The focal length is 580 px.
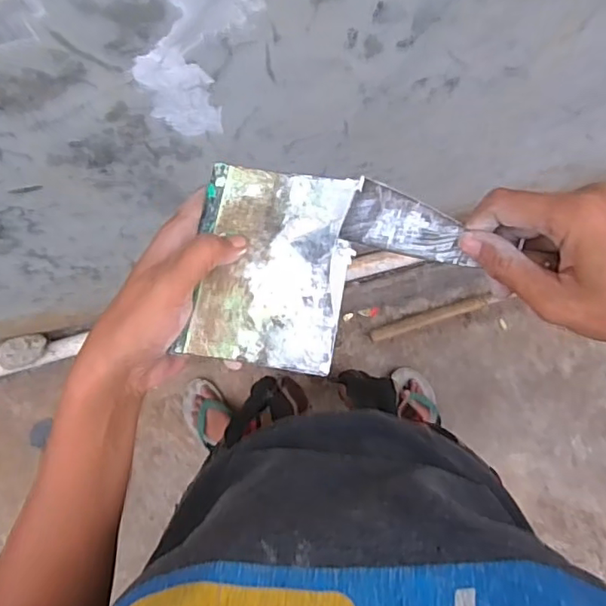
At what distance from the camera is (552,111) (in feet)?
2.308

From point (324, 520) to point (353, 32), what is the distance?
0.333 m

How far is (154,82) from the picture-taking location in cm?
41.3

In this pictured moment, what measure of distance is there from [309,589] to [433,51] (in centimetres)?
41.1

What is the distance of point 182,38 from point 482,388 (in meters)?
1.178

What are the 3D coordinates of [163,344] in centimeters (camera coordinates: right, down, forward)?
(-7.4, 2.2, 30.7)

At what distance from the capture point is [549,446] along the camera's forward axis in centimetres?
134.1

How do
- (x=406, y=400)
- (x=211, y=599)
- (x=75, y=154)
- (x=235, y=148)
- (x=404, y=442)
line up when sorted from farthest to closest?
1. (x=406, y=400)
2. (x=235, y=148)
3. (x=75, y=154)
4. (x=404, y=442)
5. (x=211, y=599)

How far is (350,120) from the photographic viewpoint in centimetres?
56.4

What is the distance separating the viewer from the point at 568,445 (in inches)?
52.64

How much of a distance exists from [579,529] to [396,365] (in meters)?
0.571

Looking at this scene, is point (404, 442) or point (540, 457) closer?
point (404, 442)

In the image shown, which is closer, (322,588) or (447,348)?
(322,588)

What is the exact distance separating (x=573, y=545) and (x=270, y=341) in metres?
1.333

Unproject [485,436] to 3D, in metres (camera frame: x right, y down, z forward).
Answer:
(0.430, 0.316, 1.362)

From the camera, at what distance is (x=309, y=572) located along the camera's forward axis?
0.826 feet

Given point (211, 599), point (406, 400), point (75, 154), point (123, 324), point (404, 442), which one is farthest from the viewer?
point (406, 400)

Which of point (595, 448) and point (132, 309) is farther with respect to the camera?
point (595, 448)

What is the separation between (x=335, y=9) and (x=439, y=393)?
1.114 meters

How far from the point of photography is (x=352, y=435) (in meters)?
0.437

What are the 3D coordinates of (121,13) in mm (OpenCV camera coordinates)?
(-104, -166, 333)

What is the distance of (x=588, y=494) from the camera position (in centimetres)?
133.7

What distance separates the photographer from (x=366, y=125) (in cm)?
58.8
